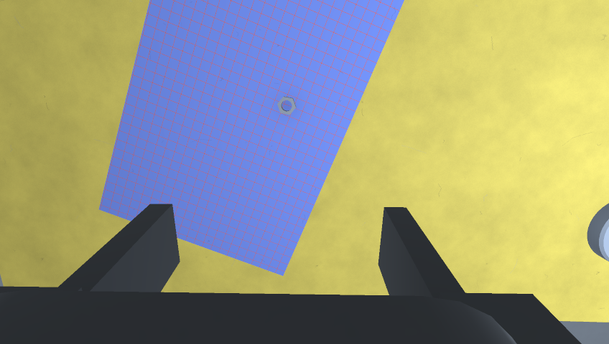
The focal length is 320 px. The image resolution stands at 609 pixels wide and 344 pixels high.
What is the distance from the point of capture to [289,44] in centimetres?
36.5

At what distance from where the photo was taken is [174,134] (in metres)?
0.395

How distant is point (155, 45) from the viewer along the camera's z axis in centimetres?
36.8

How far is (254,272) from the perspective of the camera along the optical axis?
0.446m

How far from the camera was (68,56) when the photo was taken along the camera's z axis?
0.374 metres

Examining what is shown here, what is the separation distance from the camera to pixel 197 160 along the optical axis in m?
0.404

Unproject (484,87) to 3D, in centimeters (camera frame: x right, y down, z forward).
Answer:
(21.1, -10.0, 37.5)

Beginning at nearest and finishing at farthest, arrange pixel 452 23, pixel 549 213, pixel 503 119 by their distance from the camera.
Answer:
pixel 452 23 < pixel 503 119 < pixel 549 213

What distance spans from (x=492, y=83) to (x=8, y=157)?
60.6cm

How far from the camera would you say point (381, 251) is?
94mm

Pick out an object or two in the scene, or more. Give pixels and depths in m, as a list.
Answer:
- nut (281, 107): 0.374 m

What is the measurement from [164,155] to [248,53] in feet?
0.543

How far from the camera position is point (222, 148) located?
39.9 centimetres

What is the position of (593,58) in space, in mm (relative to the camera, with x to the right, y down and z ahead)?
(330, -130, 364)

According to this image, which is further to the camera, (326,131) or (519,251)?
(519,251)

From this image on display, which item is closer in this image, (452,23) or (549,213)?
(452,23)

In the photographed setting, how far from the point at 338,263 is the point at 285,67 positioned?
10.52 inches

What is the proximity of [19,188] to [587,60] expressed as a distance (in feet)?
2.350
